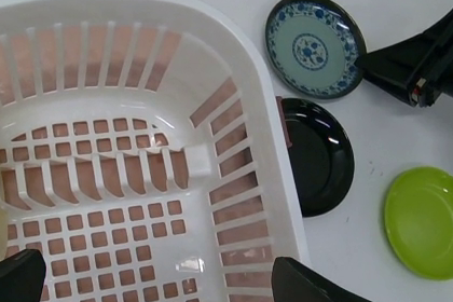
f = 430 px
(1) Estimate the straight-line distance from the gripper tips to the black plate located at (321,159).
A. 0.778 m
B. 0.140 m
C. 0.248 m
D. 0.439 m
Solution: D
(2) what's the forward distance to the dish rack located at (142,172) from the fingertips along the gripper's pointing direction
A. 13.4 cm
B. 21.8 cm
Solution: B
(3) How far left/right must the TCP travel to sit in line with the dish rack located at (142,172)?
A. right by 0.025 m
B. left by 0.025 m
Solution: B
